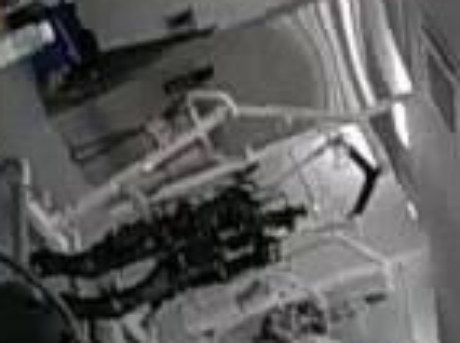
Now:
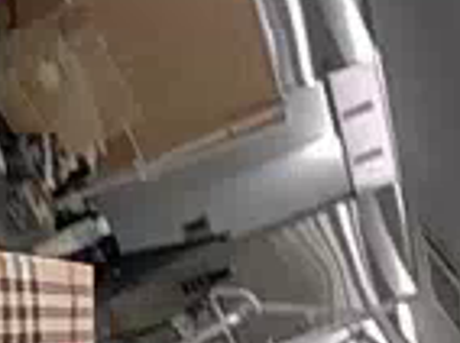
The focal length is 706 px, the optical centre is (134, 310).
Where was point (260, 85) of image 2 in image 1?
out of view
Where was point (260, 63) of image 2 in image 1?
out of view
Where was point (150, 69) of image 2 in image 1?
out of view
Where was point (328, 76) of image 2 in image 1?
out of view
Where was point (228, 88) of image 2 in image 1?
out of view
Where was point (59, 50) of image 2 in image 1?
out of view
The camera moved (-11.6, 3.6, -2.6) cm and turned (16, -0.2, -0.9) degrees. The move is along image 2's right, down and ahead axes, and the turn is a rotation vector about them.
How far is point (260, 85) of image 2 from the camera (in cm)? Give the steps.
In image 1: out of view, so can't triangulate
Depth ≈ 373.4 cm
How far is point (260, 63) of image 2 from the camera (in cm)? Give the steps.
In image 1: out of view, so can't triangulate
Depth ≈ 365.7 cm
